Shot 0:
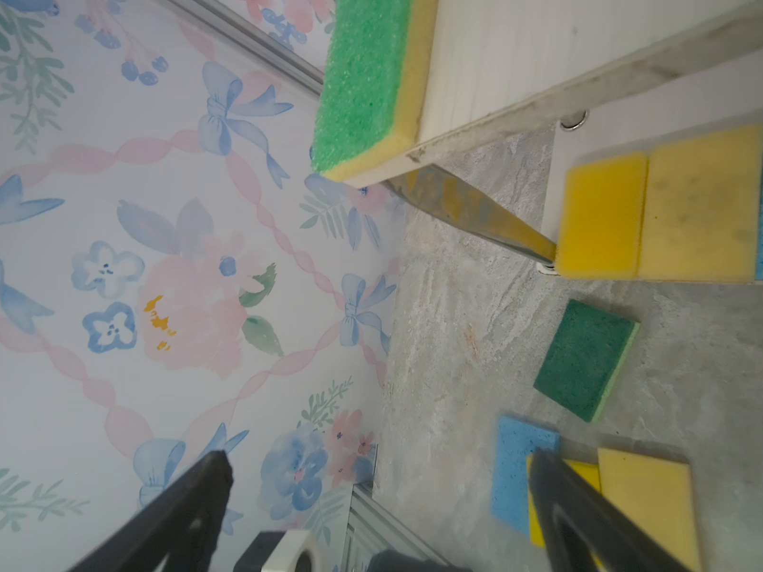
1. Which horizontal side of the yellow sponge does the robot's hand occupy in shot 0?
Left
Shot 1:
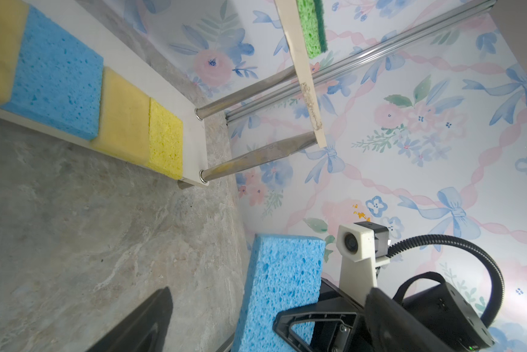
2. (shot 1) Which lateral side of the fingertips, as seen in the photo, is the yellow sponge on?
Left
